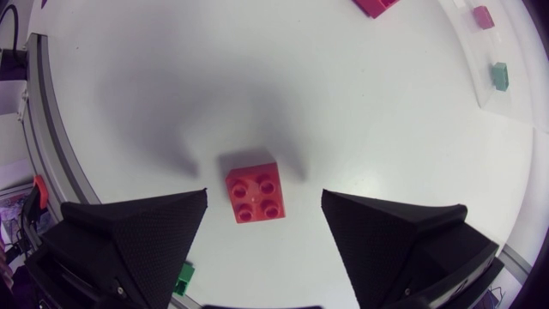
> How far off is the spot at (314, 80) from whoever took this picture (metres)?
0.119 m.
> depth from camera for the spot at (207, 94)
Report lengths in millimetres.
121 mm.
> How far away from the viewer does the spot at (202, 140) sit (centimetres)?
12.6 cm.
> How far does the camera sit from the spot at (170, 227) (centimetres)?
6.6 cm.
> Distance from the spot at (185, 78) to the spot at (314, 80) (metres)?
0.086 m.
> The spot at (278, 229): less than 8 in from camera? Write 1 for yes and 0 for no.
1
